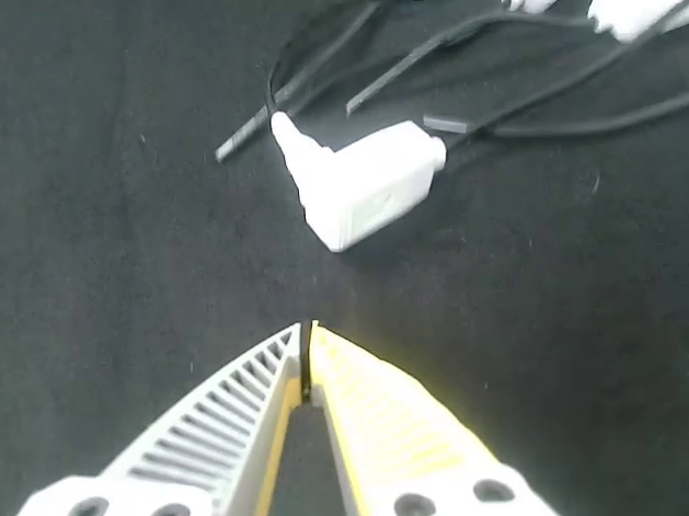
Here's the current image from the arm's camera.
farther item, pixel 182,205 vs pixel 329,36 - pixel 329,36
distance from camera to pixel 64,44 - 237 millimetres
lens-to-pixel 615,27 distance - 228 millimetres
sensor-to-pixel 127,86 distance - 224 millimetres
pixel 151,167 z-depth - 204 millimetres
